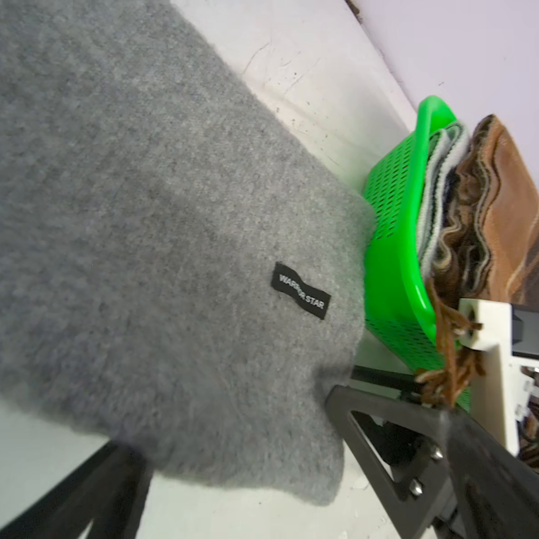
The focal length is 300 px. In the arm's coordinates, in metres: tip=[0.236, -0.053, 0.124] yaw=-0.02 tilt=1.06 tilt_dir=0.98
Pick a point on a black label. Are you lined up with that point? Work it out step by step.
Black label: pixel (287, 283)
Where the gripper would land if it went straight down: (206, 419)
Error right in the picture ≈ 0.048 m
Error up in the picture ≈ 0.073 m
Picture right, in the arm's axes = (cos(yaw), sin(yaw)) = (cos(-0.02), sin(-0.02)) = (1.000, -0.020)
Picture up, in the arm's axes = (-sin(yaw), cos(yaw)) = (0.020, 1.000)
Move = error right · picture right + error up · picture up = 0.048 · (1.000, -0.020) + 0.073 · (0.020, 1.000) = (0.049, 0.072) m
Goal = tip + move = (0.236, -0.053) + (0.049, 0.072) = (0.285, 0.019) m
Length of the move = √(0.049² + 0.072²) = 0.087 m
Lined up (within 0.02 m)? 0.087 ≥ 0.02, so no
